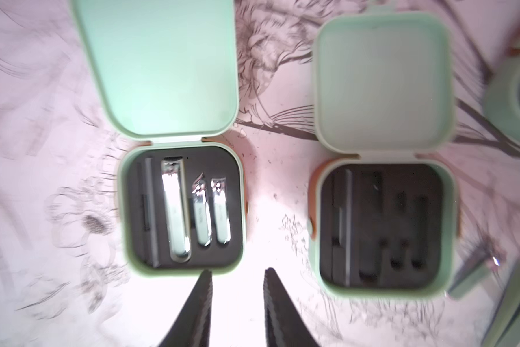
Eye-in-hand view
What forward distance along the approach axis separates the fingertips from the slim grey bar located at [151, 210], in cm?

7.4 cm.

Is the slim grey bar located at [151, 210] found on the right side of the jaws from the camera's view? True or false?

False

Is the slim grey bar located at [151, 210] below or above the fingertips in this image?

Above.

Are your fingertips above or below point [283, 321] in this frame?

Above.

